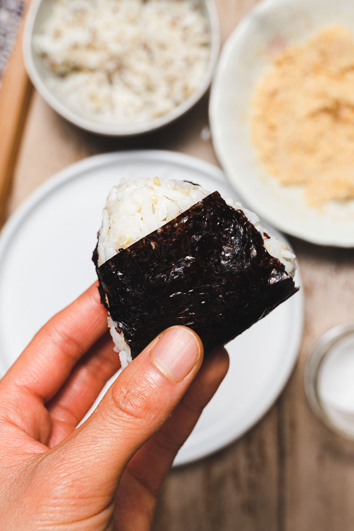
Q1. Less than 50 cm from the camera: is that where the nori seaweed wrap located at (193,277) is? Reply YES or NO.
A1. YES

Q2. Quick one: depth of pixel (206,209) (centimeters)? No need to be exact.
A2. 21

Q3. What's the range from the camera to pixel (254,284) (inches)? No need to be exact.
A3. 8

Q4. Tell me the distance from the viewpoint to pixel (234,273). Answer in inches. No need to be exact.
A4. 8

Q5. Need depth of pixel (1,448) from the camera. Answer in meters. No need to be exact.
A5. 0.22

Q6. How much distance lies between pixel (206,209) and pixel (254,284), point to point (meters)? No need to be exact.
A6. 0.03

